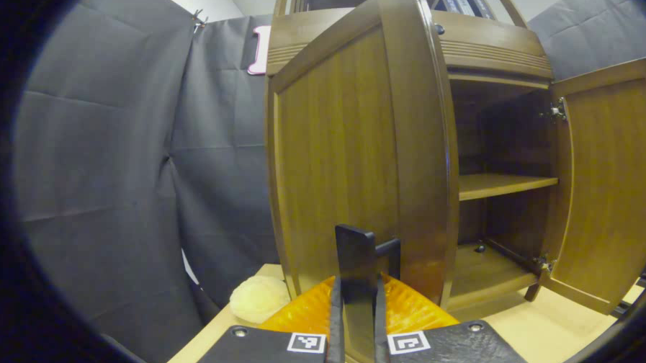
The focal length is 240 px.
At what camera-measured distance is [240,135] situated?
0.862m

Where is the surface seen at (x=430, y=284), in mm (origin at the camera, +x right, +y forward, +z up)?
(67, 126, -79)

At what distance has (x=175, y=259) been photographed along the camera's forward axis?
712 mm

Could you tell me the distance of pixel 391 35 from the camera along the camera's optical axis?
0.129 m

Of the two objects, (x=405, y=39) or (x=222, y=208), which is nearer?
(x=405, y=39)

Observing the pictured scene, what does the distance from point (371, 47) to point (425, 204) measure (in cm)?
13.9

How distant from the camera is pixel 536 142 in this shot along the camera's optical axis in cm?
33.3

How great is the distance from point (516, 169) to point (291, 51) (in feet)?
1.921

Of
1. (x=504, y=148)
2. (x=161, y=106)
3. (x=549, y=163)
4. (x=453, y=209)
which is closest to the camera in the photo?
(x=453, y=209)

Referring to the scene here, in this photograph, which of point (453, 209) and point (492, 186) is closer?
point (453, 209)

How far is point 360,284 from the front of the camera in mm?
123

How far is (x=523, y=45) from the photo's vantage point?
246mm

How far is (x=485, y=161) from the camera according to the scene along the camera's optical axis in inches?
22.68

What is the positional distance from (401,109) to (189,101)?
3.217 ft

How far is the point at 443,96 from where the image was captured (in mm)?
108

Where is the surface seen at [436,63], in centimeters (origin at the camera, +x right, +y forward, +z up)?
(6.5, 10.6, 7.8)

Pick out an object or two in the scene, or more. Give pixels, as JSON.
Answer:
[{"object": "desk", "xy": [541, 339]}]

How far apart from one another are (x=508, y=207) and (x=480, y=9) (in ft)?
2.163
